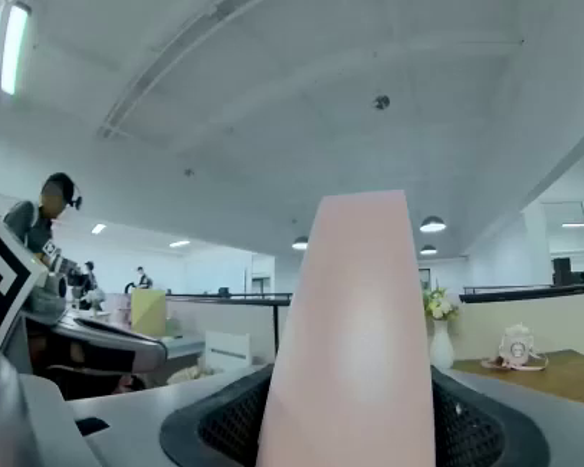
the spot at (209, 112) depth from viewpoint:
3.16m
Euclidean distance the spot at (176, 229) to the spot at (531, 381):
5.12m
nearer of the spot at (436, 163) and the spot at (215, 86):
the spot at (215, 86)
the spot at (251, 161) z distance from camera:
4.27m
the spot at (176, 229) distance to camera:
4.37m
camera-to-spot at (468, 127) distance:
2.59m
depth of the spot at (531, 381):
0.32m
